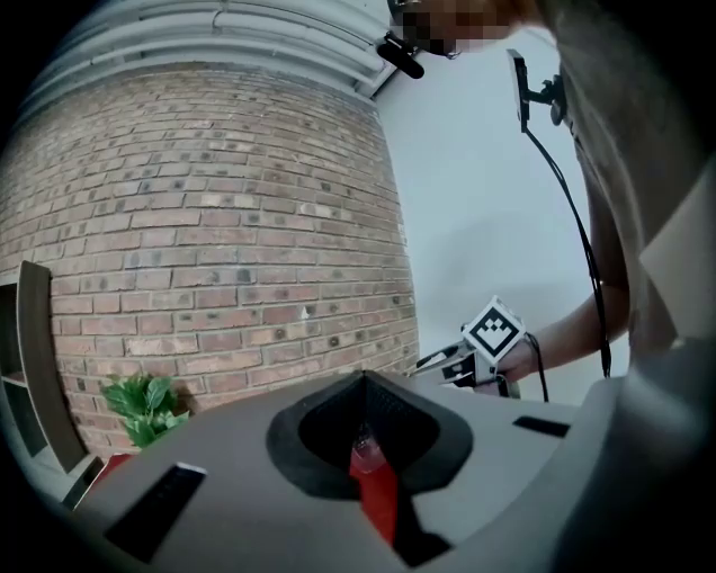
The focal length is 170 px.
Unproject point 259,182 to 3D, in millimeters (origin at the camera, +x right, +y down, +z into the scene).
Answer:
(-334, -353, 477)

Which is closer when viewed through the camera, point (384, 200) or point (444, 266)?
point (444, 266)

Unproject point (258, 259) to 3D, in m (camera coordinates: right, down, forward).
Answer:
(-0.298, -0.081, 0.462)

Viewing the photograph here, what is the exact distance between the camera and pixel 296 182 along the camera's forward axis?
21.70 inches

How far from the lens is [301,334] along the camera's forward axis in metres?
0.506

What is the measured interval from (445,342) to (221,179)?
1.071 meters

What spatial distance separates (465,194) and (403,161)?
434 millimetres

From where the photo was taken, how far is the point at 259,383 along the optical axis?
1.362ft

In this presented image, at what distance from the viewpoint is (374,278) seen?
2.275 feet

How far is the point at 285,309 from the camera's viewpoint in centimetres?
49.0

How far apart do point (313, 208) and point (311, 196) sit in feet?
0.176

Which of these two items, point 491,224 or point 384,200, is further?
point 384,200

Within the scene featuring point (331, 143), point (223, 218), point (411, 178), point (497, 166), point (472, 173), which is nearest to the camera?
point (223, 218)

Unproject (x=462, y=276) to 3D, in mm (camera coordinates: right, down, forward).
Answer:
(432, -42, 639)

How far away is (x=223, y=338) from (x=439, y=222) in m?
0.916

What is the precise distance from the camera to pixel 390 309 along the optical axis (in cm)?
72.1

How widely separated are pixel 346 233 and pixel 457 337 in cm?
63.8

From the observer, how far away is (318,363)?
20.55 inches

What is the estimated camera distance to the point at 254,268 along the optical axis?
17.90 inches

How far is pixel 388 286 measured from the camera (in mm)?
732

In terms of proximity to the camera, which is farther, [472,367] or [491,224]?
[491,224]

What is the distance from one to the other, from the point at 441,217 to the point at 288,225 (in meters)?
0.641

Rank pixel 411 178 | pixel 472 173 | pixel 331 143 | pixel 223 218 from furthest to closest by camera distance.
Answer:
pixel 411 178
pixel 331 143
pixel 472 173
pixel 223 218
